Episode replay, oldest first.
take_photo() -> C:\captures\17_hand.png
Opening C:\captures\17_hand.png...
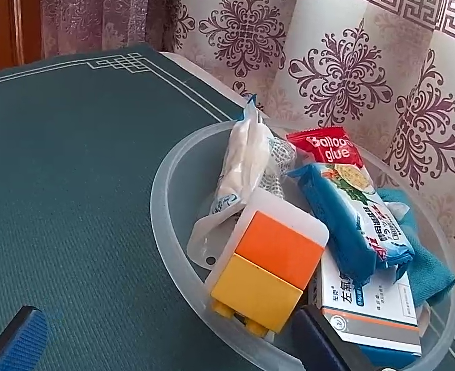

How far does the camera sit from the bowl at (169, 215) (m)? Roughly 0.166m
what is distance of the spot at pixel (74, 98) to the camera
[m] Roughly 0.310m
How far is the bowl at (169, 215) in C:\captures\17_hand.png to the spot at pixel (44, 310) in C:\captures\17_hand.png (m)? Roughly 0.085m
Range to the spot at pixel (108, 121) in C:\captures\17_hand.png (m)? Roughly 0.287m
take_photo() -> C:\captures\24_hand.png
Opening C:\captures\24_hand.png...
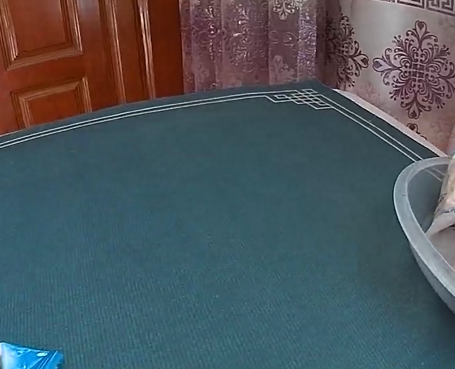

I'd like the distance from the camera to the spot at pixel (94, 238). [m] Roughly 0.258m
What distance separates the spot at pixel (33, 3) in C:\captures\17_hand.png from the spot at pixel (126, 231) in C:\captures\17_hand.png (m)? Roughly 0.836m
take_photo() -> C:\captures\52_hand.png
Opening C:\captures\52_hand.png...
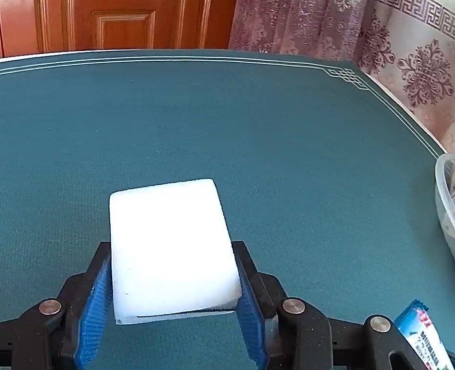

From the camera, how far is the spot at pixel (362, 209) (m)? Roughly 0.252m
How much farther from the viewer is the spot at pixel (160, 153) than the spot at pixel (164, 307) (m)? Roughly 0.145m
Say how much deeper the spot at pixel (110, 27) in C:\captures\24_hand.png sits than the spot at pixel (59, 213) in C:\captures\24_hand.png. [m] Roughly 0.591m
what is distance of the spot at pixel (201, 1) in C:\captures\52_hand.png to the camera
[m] Roughly 0.793m
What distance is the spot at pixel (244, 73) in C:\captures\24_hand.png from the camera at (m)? Roughly 0.595m
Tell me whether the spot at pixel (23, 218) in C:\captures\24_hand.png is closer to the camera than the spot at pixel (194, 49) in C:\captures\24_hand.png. Yes
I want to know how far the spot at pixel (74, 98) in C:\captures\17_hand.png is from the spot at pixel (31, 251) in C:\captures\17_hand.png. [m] Roughly 0.203m
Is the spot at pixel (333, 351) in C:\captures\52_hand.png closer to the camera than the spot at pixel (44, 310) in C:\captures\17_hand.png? Yes
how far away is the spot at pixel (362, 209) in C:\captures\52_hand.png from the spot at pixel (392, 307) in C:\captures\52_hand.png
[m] Roughly 0.094m
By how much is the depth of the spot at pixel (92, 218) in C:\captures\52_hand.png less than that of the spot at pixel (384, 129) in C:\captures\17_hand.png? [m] 0.173m
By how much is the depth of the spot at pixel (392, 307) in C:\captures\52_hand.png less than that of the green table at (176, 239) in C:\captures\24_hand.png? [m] 0.072m
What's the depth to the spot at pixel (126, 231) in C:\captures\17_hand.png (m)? Roughly 0.196m
